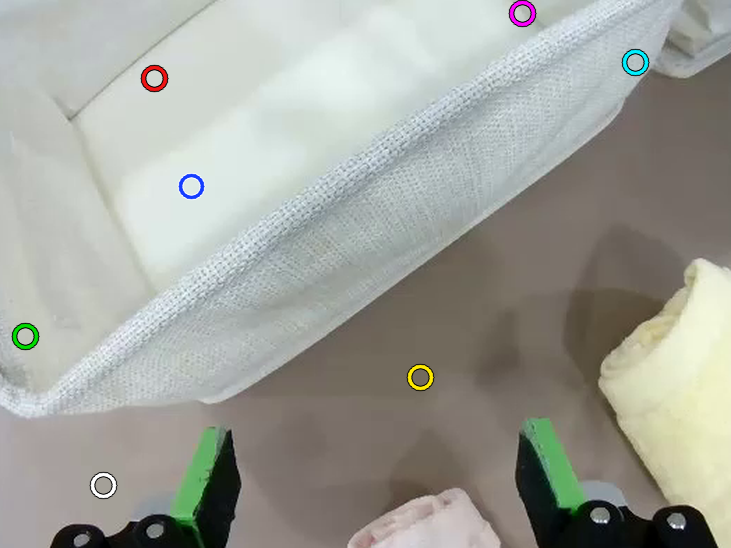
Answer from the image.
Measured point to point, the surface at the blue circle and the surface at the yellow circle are 15.5 cm apart.
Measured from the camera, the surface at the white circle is 24.8 cm away.
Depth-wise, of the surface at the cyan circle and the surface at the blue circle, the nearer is the surface at the cyan circle.
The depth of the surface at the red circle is 27.4 cm.
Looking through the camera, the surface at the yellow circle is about 23.6 cm away.
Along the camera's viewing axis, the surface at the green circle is 14.9 cm out.
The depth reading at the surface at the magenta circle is 25.0 cm.
